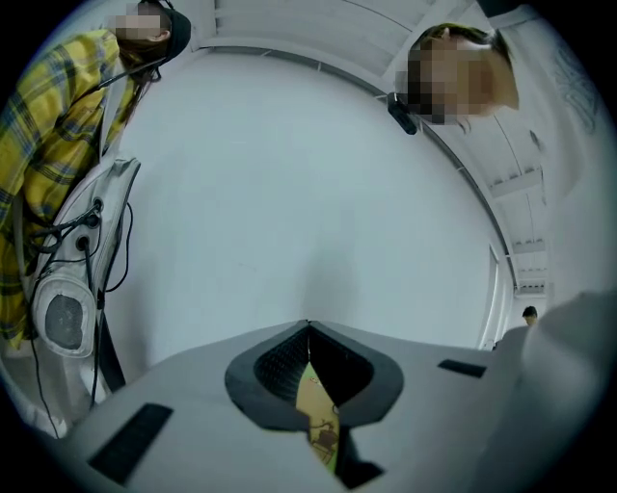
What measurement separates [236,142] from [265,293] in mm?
691

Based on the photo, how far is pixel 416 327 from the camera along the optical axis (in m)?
0.669

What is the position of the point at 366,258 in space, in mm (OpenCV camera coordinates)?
(267, 47, 638)

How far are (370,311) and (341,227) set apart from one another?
0.406 m

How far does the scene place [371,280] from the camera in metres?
0.629

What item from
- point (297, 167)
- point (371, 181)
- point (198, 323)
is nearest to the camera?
point (198, 323)

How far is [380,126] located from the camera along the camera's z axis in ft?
2.742

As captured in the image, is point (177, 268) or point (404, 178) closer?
point (177, 268)

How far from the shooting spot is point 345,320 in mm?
571

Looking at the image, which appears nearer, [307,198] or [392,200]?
[307,198]

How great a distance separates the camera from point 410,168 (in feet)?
2.738

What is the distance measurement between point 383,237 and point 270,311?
24.22 inches

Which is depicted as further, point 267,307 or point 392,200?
point 392,200

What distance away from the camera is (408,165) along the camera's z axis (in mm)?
835

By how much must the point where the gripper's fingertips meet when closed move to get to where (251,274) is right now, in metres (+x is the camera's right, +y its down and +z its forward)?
(-0.218, 0.045, 0.399)

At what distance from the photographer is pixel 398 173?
788 millimetres

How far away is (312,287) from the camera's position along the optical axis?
0.558m

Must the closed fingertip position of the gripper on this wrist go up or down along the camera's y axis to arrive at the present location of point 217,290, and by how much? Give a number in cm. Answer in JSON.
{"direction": "down", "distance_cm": 10.0}

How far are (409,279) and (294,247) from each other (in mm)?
638

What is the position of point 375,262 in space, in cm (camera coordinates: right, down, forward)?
(31.5, 6.7, 64.7)

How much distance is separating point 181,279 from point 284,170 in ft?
2.014

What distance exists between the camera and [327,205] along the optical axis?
62.6 cm

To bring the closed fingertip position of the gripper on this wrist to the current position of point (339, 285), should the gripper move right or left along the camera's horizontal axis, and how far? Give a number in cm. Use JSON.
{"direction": "right", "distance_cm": 12.3}

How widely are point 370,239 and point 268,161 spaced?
0.594 meters

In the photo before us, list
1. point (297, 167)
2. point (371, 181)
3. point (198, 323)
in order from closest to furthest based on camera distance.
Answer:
point (198, 323) < point (297, 167) < point (371, 181)

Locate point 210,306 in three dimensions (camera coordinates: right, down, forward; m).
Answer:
(-0.358, 0.215, 0.454)

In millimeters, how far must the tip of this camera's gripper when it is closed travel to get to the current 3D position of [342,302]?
520
